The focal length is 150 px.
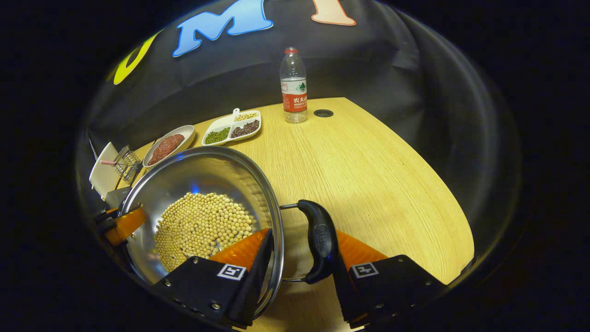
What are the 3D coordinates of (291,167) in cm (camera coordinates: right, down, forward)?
(-0.8, -0.4, 23.5)

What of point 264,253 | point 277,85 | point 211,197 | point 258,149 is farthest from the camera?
point 277,85

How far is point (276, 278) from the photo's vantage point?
77 mm

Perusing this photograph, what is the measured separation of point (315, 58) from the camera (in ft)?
1.118

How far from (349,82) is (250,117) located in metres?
0.379

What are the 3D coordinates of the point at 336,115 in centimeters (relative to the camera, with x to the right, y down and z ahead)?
(10.9, -16.4, 36.3)

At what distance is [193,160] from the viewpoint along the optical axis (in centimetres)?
18.4

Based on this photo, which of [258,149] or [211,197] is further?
[258,149]

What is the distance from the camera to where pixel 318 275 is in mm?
81

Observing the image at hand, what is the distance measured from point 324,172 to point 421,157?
22.3 cm

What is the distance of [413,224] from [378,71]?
0.574 m

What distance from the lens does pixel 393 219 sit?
14.9 cm

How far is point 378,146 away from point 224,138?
33.7 centimetres

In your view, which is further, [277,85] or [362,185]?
[277,85]

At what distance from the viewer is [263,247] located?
3.92 inches

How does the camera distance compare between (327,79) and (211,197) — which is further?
(327,79)

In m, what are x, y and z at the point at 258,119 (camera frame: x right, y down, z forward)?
(-0.098, -0.149, 0.354)

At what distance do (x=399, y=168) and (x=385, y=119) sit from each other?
1.339ft

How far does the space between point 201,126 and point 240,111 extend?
0.153 m

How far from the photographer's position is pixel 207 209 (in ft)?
0.588

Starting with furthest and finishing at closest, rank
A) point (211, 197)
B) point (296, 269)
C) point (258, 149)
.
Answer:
point (258, 149), point (211, 197), point (296, 269)

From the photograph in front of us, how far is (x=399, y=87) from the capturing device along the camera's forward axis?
382 mm

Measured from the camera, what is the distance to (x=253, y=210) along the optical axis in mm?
171
